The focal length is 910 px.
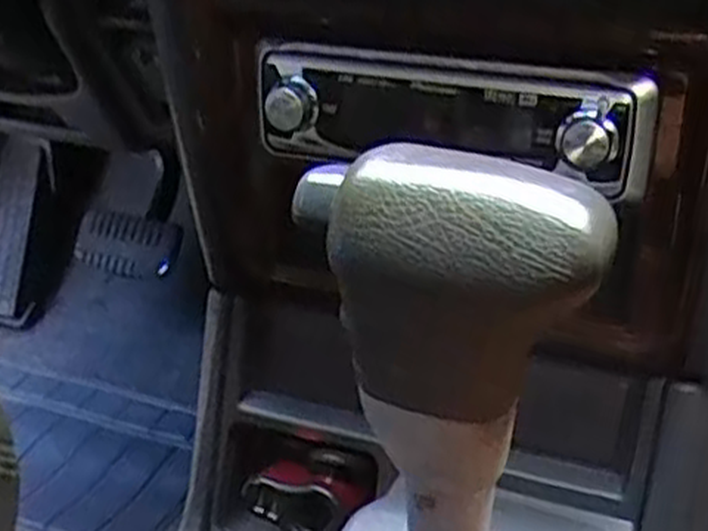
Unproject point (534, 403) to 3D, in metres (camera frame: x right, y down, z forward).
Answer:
(0.091, 0.069, 0.452)

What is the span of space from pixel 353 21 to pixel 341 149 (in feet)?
0.191

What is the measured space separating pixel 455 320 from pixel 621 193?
6.87 inches

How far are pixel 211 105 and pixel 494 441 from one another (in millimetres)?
256

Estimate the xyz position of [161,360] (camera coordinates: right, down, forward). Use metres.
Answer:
(-0.214, 0.106, 1.023)

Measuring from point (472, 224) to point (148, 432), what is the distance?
771 millimetres

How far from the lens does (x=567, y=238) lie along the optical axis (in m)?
0.228

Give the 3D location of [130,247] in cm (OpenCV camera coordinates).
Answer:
(-23.3, -1.9, 96.2)

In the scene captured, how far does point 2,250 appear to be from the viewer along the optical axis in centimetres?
111.9

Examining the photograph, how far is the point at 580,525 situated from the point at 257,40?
0.282 meters

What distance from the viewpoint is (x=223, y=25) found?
43.3 cm

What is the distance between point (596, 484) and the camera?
1.477ft

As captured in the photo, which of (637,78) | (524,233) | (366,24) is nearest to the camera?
(524,233)

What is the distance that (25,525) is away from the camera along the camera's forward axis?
822 mm

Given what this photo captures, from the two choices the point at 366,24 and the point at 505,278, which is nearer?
the point at 505,278

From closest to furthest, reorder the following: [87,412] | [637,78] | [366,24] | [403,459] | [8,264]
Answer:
[403,459] < [637,78] < [366,24] < [87,412] < [8,264]

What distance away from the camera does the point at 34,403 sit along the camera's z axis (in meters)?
1.004

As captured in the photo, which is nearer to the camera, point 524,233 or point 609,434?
point 524,233

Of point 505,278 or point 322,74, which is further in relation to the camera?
point 322,74

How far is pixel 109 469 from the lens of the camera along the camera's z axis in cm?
89.9

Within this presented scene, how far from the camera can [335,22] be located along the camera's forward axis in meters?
0.418

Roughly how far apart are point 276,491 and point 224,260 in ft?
0.414

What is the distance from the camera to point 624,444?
0.442m
